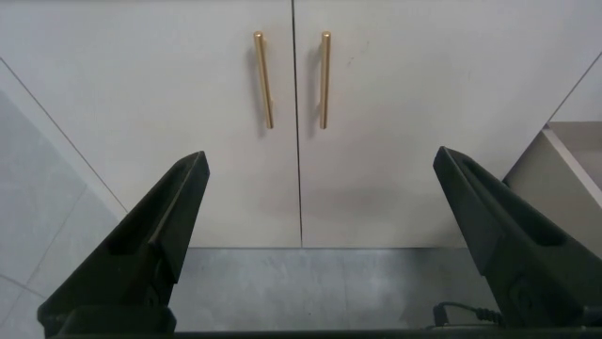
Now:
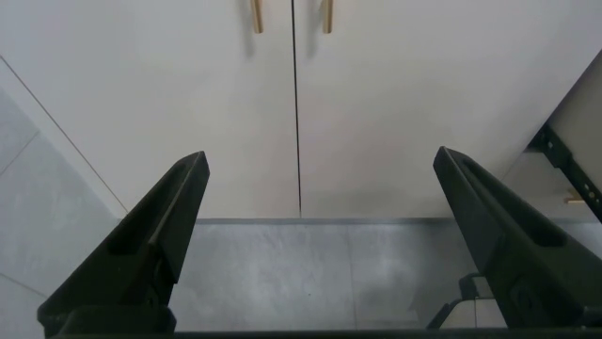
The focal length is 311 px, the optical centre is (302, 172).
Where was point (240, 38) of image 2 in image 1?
[255, 125]
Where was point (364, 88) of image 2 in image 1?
[355, 157]
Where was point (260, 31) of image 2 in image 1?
[272, 125]
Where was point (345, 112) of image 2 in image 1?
[340, 173]
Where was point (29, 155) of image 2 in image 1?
[81, 208]
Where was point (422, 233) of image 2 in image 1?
[409, 259]
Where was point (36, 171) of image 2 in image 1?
[86, 220]
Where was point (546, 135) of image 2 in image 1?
[508, 189]
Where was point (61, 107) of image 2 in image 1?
[108, 170]
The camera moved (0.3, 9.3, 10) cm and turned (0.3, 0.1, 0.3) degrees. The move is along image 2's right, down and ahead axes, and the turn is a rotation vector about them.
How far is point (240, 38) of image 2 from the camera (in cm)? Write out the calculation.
In image 1: (255, 125)
Lens distortion: small
Corrected for the turn = (255, 125) rotated by (-0.3, -0.1, -0.3) degrees = (254, 127)
Disparity in y = 127 − 38 = 89 px
Pixels from centre = 127 − 172 = -45 px
Depth = (focal length × move down − pixels from centre × move ahead) / disparity = (311 × 9.3 − (-45) × 10) / 89 = (2892.3 − (-450)) / 89 = 3342.3 / 89 = 37.6 cm
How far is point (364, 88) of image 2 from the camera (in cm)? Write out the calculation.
In image 1: (355, 157)
Lens distortion: small
Corrected for the turn = (355, 157) rotated by (-0.3, -0.1, -0.3) degrees = (354, 158)
Disparity in y = 158 − 88 = 70 px
Pixels from centre = 158 − 172 = -14 px
Depth = (focal length × move down − pixels from centre × move ahead) / disparity = (311 × 9.3 − (-14) × 10) / 70 = (2892.3 − (-140)) / 70 = 3032.3 / 70 = 43.3 cm
